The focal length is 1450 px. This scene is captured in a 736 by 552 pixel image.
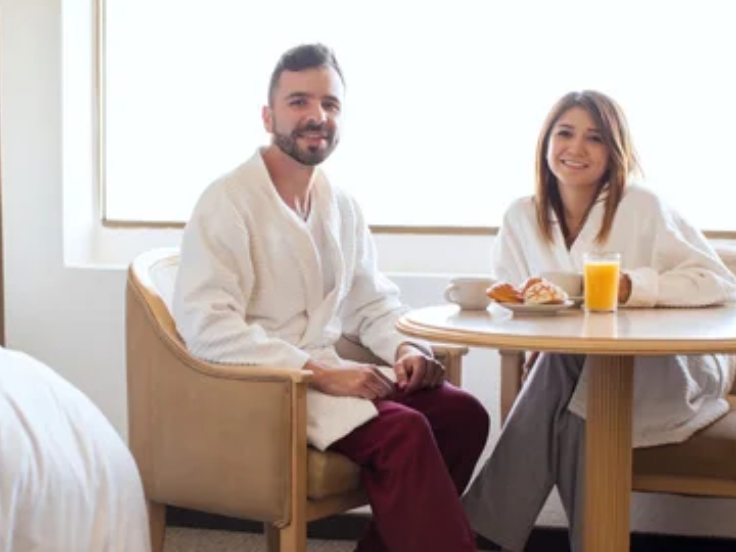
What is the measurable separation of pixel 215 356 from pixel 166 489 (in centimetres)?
32

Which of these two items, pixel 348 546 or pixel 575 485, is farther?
pixel 348 546

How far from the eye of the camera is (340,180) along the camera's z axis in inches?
168

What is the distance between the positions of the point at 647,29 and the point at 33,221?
1.82 metres

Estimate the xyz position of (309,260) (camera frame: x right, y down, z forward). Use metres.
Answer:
(-0.13, -0.03, 3.17)

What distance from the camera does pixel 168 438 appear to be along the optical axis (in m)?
3.04

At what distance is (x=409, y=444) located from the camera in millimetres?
2859

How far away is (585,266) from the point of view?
2.91m

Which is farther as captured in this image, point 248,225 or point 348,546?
point 348,546

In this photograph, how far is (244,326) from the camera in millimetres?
2981

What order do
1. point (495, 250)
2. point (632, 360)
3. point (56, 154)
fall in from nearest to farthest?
1. point (632, 360)
2. point (495, 250)
3. point (56, 154)

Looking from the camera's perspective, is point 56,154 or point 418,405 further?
point 56,154

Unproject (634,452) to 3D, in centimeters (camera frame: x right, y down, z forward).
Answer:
(58, 38, 314)

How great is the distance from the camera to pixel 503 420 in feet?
11.3

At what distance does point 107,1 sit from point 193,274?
161 cm

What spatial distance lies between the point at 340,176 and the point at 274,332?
3.90 feet

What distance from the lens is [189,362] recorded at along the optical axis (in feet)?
9.78

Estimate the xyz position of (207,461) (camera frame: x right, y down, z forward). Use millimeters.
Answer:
(-333, 384, 2982)

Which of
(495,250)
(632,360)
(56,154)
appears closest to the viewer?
(632,360)

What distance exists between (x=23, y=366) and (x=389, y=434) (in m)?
0.80

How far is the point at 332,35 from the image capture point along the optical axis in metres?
4.24

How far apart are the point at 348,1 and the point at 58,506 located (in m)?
2.36

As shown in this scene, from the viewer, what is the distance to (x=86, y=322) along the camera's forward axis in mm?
4166
